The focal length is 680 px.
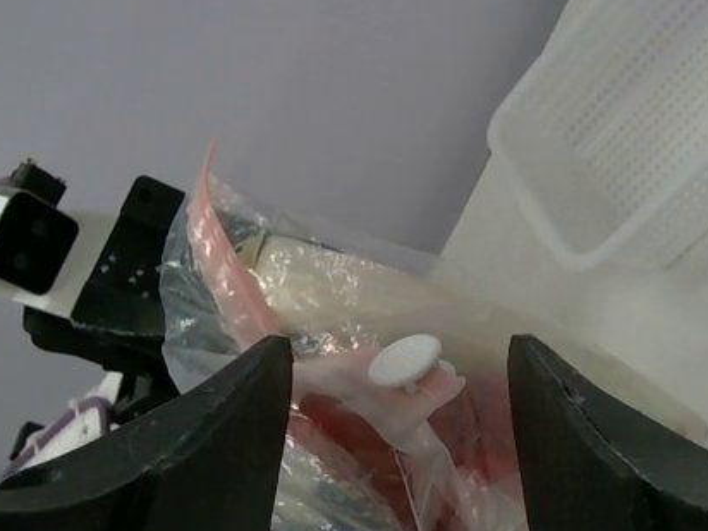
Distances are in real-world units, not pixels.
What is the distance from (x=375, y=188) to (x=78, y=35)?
389 millimetres

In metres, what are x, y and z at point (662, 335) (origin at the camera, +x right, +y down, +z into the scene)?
(0.257, 0.059, 0.541)

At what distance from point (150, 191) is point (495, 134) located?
1.411 feet

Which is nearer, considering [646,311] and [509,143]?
[646,311]

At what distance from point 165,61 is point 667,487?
0.79m

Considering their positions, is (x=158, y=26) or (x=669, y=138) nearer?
(x=669, y=138)

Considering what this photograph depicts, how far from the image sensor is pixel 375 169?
896 millimetres

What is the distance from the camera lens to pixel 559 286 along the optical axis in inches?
26.17

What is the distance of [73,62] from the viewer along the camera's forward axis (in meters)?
0.74

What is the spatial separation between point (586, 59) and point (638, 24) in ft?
0.19

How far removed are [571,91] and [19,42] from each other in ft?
1.87

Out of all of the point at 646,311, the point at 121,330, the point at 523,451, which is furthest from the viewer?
the point at 646,311

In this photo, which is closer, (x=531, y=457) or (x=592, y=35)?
(x=531, y=457)

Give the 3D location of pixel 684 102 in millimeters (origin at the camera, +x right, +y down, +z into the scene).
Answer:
(316, -156, 613)

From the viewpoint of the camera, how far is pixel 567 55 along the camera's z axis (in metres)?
0.65

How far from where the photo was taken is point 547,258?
696 mm

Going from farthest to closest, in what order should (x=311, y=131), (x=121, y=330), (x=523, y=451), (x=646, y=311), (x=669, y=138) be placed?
1. (x=311, y=131)
2. (x=669, y=138)
3. (x=646, y=311)
4. (x=121, y=330)
5. (x=523, y=451)

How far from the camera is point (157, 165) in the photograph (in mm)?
795

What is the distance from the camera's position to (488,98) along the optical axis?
3.071 feet

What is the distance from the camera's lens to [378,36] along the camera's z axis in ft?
2.81

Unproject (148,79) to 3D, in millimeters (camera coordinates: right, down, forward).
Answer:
(-227, -208, 769)

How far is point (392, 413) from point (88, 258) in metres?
0.21

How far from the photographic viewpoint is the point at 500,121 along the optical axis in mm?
683
